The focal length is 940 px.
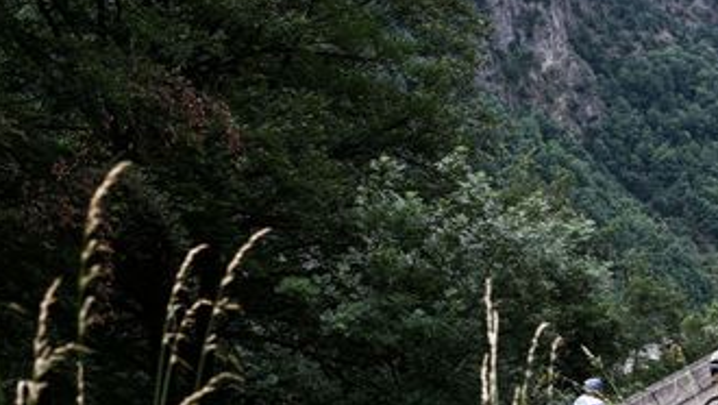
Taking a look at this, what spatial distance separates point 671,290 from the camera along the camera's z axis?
50.1 metres

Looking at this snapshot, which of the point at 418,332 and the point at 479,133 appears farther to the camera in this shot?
the point at 479,133

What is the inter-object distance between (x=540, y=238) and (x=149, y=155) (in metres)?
7.44

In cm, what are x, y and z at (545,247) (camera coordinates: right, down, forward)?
(372, 88, 1850)

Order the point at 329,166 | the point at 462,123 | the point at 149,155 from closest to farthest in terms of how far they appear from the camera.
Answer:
1. the point at 149,155
2. the point at 329,166
3. the point at 462,123

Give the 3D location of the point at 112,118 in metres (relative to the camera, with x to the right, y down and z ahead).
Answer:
(-3.95, -1.33, 16.84)

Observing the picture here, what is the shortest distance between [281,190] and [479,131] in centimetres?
672

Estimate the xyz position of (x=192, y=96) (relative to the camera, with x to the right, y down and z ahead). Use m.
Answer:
(-2.51, -1.62, 15.77)

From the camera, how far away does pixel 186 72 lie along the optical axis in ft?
65.6

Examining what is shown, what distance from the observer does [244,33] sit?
1993cm

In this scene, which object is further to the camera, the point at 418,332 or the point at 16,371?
the point at 418,332

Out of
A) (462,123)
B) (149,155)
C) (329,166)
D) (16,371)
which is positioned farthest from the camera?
(462,123)

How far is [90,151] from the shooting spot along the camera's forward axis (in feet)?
49.2

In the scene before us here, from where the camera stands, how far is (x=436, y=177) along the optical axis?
2130cm

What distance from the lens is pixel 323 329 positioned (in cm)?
1914

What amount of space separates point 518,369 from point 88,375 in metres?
7.86

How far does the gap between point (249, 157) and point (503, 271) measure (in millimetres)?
5201

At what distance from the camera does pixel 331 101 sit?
20892 millimetres

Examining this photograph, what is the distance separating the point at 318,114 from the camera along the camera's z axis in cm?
1977

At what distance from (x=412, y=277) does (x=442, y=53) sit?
7.24m

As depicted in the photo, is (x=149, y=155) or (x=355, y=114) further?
(x=355, y=114)

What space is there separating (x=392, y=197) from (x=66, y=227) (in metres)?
7.50

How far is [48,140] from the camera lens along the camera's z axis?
47.7 ft
